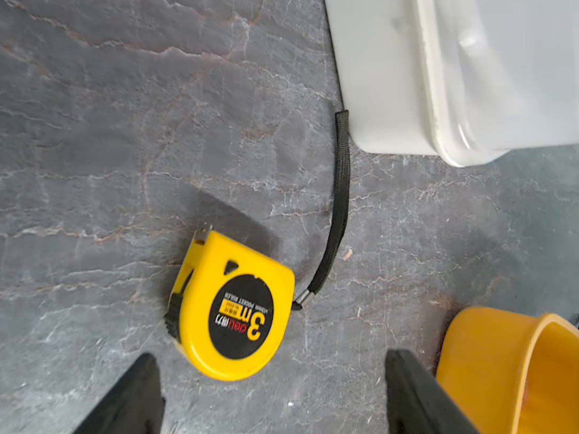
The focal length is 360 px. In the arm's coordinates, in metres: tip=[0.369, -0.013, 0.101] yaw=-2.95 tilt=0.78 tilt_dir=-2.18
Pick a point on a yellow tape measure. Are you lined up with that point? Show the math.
Yellow tape measure: pixel (230, 303)
Going straight down, the gripper lands at: (176, 306)
Error right in the image ≈ 0.022 m
Error up in the image ≈ -0.001 m
Image right, in the arm's axes = (cos(yaw), sin(yaw)) = (cos(-2.95), sin(-2.95)) = (-0.982, -0.190)
Image up, in the arm's axes = (-sin(yaw), cos(yaw)) = (0.190, -0.982)
Move = error right × image right + error up × image up = 0.022 × (-0.982, -0.190) + (-0.001) × (0.190, -0.982) = (-0.022, -0.003) m
Target = tip + move = (0.369, -0.013) + (-0.022, -0.003) = (0.347, -0.016) m
Length of the move = √((-0.022)² + (-0.003)²) = 0.022 m
Lined up (within 0.02 m)? 0.022 ≥ 0.02, so no
